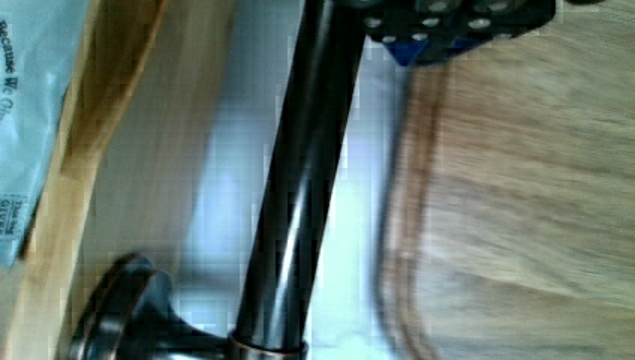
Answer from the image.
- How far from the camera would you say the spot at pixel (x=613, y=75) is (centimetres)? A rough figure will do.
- 22 centimeters.
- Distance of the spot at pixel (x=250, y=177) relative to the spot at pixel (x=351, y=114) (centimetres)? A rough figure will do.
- 6 centimeters.
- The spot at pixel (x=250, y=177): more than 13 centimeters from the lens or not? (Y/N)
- Y.
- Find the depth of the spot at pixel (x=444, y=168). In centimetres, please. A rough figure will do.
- 22 centimeters.
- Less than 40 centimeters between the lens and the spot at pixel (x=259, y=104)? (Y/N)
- Y.
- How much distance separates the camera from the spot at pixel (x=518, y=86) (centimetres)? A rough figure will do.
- 22 centimeters.
